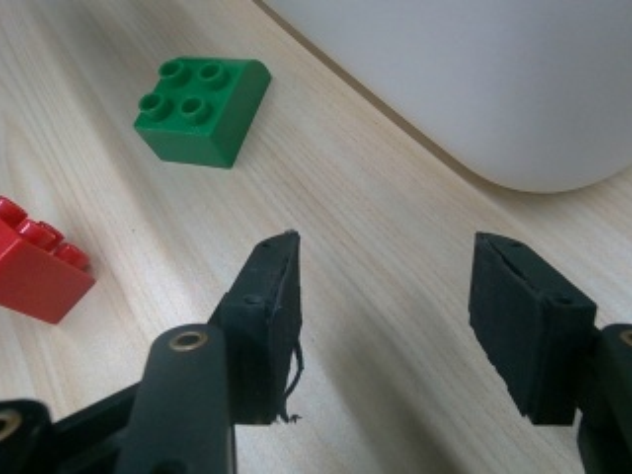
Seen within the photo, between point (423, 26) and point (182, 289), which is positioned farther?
point (182, 289)

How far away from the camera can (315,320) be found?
0.418 feet

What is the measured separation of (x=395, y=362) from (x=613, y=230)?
0.075m

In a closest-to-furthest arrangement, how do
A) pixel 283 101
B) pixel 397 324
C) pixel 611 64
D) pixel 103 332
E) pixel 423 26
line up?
pixel 611 64
pixel 423 26
pixel 397 324
pixel 103 332
pixel 283 101

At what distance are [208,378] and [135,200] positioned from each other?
0.123m

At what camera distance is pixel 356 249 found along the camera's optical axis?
0.135 metres

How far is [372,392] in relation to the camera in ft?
0.376

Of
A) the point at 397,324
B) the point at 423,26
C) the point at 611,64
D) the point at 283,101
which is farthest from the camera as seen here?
the point at 283,101

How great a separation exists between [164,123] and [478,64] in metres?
0.106

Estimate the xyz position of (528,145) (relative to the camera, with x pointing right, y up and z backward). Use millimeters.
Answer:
(53, 23, -103)

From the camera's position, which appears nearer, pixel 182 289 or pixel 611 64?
pixel 611 64

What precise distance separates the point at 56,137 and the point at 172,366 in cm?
17.0

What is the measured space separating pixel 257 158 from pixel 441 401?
0.341 feet

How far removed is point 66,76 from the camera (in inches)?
8.30

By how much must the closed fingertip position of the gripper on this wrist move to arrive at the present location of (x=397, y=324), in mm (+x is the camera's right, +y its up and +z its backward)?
(6, -17, -10)

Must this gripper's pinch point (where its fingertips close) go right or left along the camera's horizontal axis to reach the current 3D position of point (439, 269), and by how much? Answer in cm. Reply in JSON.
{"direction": "right", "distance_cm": 2.0}

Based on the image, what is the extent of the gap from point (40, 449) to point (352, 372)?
78 millimetres

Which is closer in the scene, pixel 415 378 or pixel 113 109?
pixel 415 378

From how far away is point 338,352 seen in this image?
4.79 inches

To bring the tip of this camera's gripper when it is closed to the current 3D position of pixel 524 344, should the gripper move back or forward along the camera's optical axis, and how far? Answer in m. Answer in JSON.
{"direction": "back", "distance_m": 0.040}

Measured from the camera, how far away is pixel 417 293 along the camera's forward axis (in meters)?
0.124

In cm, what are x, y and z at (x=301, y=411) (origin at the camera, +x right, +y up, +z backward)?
(-0.4, -4.7, -11.6)

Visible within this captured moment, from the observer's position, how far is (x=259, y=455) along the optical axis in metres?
0.114

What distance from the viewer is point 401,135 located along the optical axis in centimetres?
15.2

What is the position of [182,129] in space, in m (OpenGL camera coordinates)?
(-0.045, 0.037, -0.149)

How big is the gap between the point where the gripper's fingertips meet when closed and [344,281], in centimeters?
2.2

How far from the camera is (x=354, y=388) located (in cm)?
11.6
